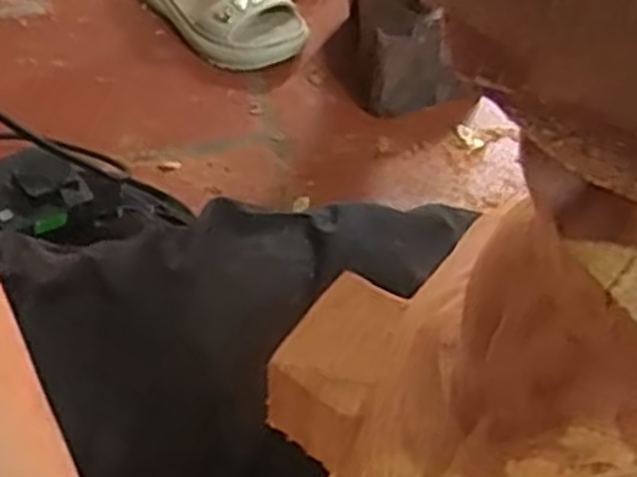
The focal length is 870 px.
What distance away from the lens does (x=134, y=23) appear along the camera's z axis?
0.94 m

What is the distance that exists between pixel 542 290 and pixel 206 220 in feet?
1.28

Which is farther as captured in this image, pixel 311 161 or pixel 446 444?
pixel 311 161

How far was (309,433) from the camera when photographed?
0.878 ft

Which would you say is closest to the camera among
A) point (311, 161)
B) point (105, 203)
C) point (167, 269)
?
point (167, 269)

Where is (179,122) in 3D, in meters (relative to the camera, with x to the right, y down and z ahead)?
(-0.139, -0.115, 0.844)

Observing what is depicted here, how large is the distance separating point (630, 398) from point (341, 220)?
37.9cm

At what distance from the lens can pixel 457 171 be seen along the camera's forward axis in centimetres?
80.2

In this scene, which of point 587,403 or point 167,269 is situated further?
point 167,269

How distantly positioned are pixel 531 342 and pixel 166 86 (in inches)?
29.37

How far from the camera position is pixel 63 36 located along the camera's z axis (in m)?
0.91

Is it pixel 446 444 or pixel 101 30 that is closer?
pixel 446 444

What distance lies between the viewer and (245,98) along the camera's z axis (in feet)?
2.78

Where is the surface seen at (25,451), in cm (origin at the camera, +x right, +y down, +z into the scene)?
(-13.4, 9.6, 40.2)

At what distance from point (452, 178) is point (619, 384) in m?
0.65

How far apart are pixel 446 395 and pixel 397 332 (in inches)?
1.70

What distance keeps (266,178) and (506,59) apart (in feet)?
2.21

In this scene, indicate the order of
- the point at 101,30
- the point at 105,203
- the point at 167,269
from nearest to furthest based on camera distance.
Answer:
the point at 167,269 < the point at 105,203 < the point at 101,30

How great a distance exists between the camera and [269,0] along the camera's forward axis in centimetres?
86.0

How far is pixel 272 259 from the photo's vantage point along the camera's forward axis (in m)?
0.52

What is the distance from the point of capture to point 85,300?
0.46 meters

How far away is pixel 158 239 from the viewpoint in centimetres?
51.8

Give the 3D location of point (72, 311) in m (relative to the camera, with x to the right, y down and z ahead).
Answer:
(-0.130, 0.037, 0.457)
